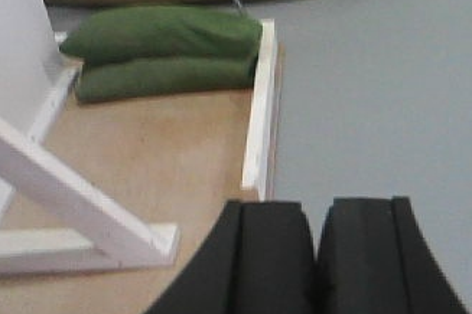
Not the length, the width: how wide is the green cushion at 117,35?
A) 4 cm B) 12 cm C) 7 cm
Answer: B
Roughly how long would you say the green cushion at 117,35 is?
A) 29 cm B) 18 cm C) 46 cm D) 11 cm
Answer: C
